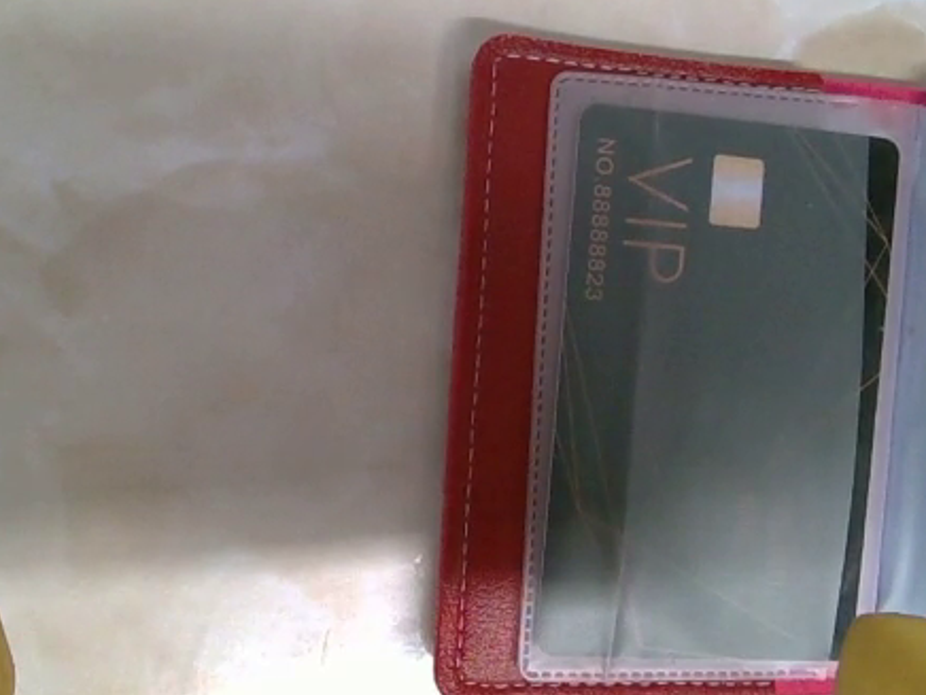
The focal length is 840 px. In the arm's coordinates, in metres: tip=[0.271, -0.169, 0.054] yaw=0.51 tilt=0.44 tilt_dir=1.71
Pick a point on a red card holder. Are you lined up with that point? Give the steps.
Red card holder: at (512, 66)
Going straight down, the gripper lands at: (379, 542)
Gap right in the image: about 0.019 m
Gap up in the image: about 0.075 m
Image right, in the arm's axes = (cos(yaw), sin(yaw)) = (cos(0.51), sin(0.51)) = (0.873, 0.488)
Image up, in the arm's axes = (-sin(yaw), cos(yaw)) = (-0.488, 0.873)
Move = gap right * image right + gap up * image up = 0.019 * (0.873, 0.488) + 0.075 * (-0.488, 0.873) = (-0.020, 0.075) m
Goal = tip + move = (0.271, -0.169) + (-0.020, 0.075) = (0.251, -0.094) m
Distance to move = sqrt((-0.020)^2 + 0.075^2) = 0.078 m
Lined up (within 0.02 m)? 0.078 >= 0.02, so no
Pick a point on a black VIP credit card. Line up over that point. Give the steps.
Black VIP credit card: at (721, 347)
Going straight down, the gripper lands at: (379, 542)
Gap right in the image: about 0.052 m
Gap up in the image: about 0.032 m
Image right, in the arm's axes = (cos(yaw), sin(yaw)) = (cos(0.51), sin(0.51)) = (0.873, 0.488)
Image up, in the arm's axes = (-sin(yaw), cos(yaw)) = (-0.488, 0.873)
Move = gap right * image right + gap up * image up = 0.052 * (0.873, 0.488) + 0.032 * (-0.488, 0.873) = (0.030, 0.053) m
Goal = tip + move = (0.271, -0.169) + (0.030, 0.053) = (0.301, -0.116) m
Distance to move = sqrt(0.030^2 + 0.053^2) = 0.061 m
Lined up before the move (within 0.02 m)? 0.061 >= 0.02, so no
